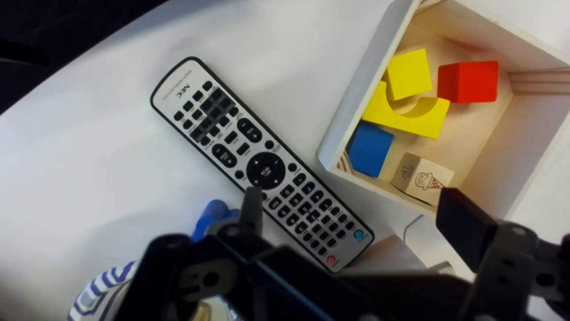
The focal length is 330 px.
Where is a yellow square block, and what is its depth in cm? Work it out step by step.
Location: (409, 73)
Opposite edges: (385, 80), (429, 69)
Size in the image = √((429 - 385)² + (80 - 69)²) = 45 px
Real size ≈ 3.2 cm
Distance from the camera = focal length × real size / size in the image = 330 × 3.2 / 45 = 23.5 cm
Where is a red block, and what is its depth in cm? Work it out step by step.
Location: (472, 82)
Opposite edges: (467, 62), (469, 103)
Size in the image = √((469 - 467)² + (103 - 62)²) = 41 px
Real size ≈ 3.0 cm
Distance from the camera = focal length × real size / size in the image = 330 × 3.0 / 41 = 24.1 cm
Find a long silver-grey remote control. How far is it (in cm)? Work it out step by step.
Location: (263, 167)
Opposite edges: (167, 74), (352, 259)
Size in the image = √((352 - 167)² + (259 - 74)²) = 262 px
Real size ≈ 19.9 cm
Distance from the camera = focal length × real size / size in the image = 330 × 19.9 / 262 = 25.1 cm
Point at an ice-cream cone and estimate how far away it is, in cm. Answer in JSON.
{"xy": [421, 178], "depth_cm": 24.9}
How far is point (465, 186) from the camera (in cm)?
27.6
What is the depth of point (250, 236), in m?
0.113
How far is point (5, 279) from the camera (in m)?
0.274
